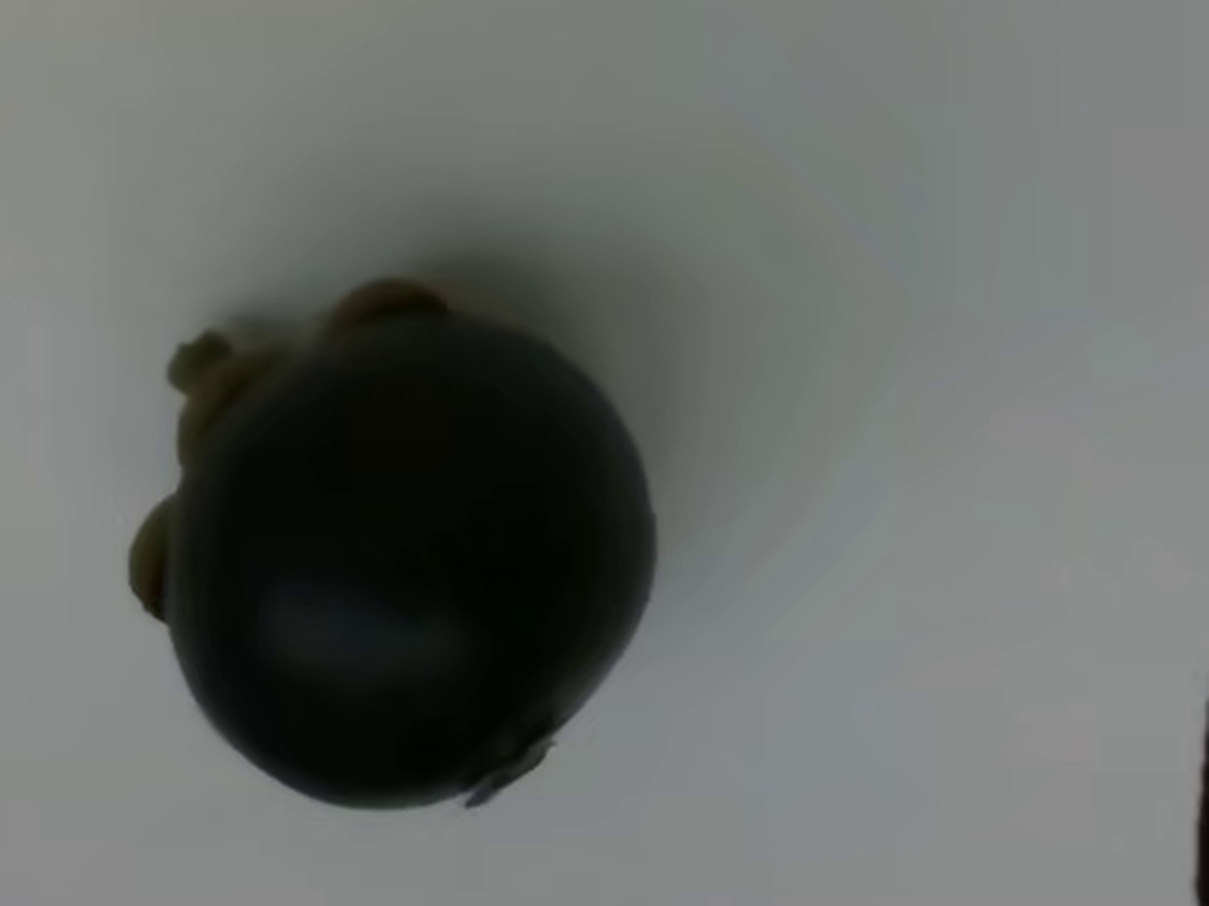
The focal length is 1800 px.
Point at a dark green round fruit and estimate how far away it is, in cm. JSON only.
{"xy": [412, 559], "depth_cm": 21.2}
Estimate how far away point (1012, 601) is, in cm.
27.3
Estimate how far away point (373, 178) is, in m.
0.260
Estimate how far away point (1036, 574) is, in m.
0.272
